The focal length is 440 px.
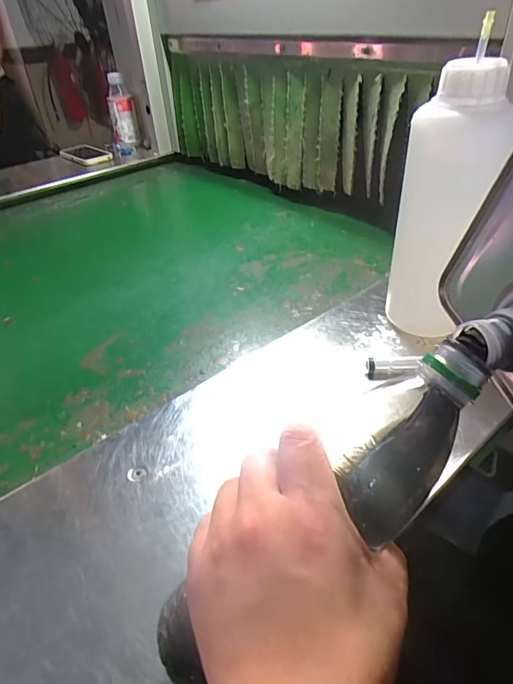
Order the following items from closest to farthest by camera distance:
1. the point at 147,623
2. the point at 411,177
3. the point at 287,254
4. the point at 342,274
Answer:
the point at 147,623, the point at 411,177, the point at 342,274, the point at 287,254

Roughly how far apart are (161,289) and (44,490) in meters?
0.38

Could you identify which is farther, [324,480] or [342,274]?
[342,274]

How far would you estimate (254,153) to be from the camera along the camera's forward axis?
1.02 metres

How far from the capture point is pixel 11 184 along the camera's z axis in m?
1.38

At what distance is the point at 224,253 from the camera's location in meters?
0.77

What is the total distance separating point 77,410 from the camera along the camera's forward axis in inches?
19.12

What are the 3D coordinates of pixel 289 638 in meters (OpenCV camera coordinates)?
(0.012, 0.109, 0.164)

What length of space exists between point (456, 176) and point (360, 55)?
1.402 ft

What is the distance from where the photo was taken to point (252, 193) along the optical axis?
1024 mm

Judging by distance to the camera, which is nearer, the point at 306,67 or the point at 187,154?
the point at 306,67

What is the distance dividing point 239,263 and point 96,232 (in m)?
0.38

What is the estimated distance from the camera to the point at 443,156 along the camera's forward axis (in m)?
0.39

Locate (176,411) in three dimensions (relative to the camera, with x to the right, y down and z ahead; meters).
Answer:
(-0.078, 0.068, 0.434)

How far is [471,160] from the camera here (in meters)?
0.38

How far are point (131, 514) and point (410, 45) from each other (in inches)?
27.57

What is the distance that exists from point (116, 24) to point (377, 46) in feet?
2.80

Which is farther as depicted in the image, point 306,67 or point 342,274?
point 306,67

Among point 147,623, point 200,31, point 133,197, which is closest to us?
point 147,623

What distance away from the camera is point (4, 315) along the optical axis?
0.67 m

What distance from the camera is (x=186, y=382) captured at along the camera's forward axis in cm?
51.3

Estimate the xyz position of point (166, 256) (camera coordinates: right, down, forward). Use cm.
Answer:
(-16.0, -15.2, 78.4)

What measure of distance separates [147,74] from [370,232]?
2.499 ft
